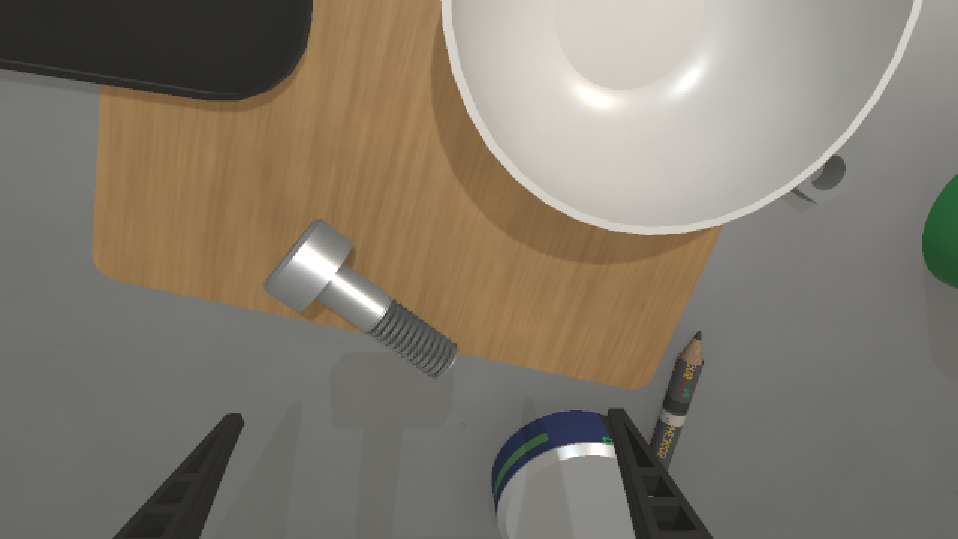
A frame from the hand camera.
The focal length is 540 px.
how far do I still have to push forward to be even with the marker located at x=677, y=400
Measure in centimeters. 9.3 cm
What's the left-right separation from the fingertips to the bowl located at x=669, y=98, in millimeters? right 97 mm
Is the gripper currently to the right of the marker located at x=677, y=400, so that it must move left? no
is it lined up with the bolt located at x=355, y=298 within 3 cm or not no
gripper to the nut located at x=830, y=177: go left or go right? right
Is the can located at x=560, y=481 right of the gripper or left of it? right
